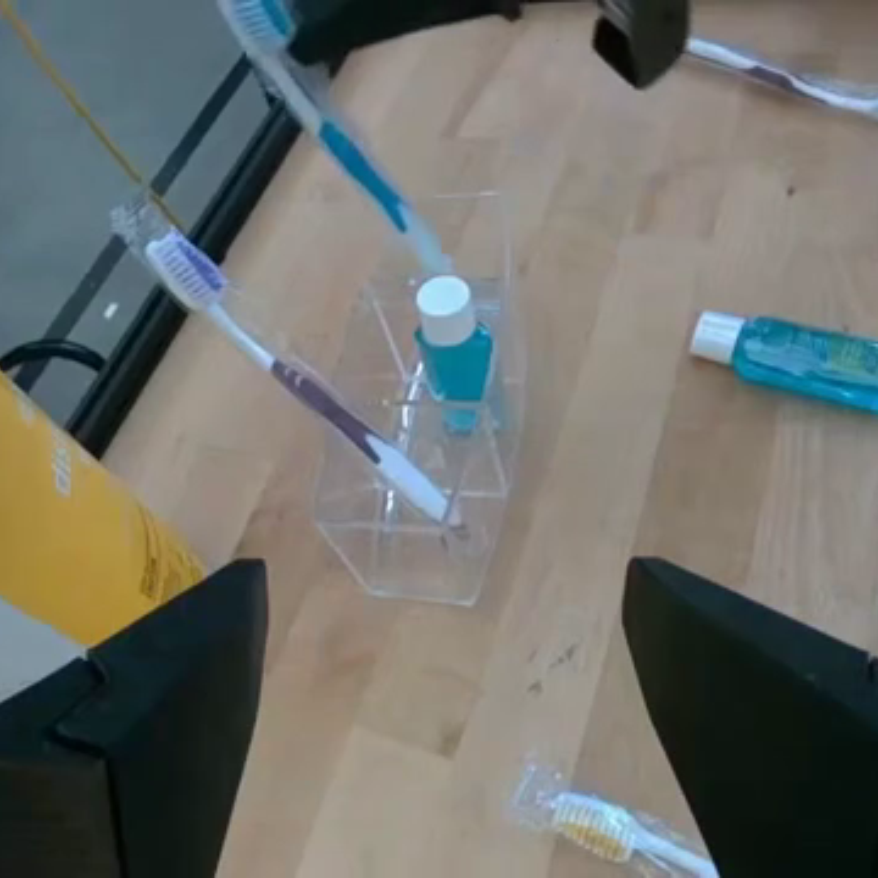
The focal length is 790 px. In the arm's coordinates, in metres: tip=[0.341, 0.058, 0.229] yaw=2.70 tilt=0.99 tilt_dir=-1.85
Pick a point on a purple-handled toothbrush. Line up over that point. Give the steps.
Purple-handled toothbrush: pixel (291, 376)
Going straight down, the gripper lands at: (548, 854)
Gap right in the image ≈ -0.075 m
Gap up in the image ≈ 0.161 m
Image right, in the arm's axes = (cos(yaw), sin(yaw)) = (cos(2.70), sin(2.70)) = (-0.904, 0.427)
Image up, in the arm's axes = (-sin(yaw), cos(yaw)) = (-0.427, -0.904)
Move = gap right * image right + gap up * image up = -0.075 * (-0.904, 0.427) + 0.161 * (-0.427, -0.904) = (-0.001, -0.178) m
New position = tip + move = (0.341, 0.058) + (-0.001, -0.178) = (0.340, -0.120) m
Length of the move = sqrt((-0.001)^2 + (-0.178)^2) = 0.178 m
Lined up before moving (within 0.02 m)? 0.178 >= 0.02, so no
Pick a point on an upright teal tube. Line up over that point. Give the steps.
Upright teal tube: pixel (452, 367)
Going straight down, the gripper lands at: (548, 854)
Gap right in the image ≈ -0.015 m
Gap up in the image ≈ 0.188 m
Image right, in the arm's axes = (cos(yaw), sin(yaw)) = (cos(2.70), sin(2.70)) = (-0.904, 0.427)
Image up, in the arm's axes = (-sin(yaw), cos(yaw)) = (-0.427, -0.904)
Move = gap right * image right + gap up * image up = -0.015 * (-0.904, 0.427) + 0.188 * (-0.427, -0.904) = (-0.067, -0.176) m
New position = tip + move = (0.341, 0.058) + (-0.067, -0.176) = (0.274, -0.118) m
Length of the move = sqrt((-0.067)^2 + (-0.176)^2) = 0.188 m
Lined up before moving (within 0.02 m)? 0.188 >= 0.02, so no
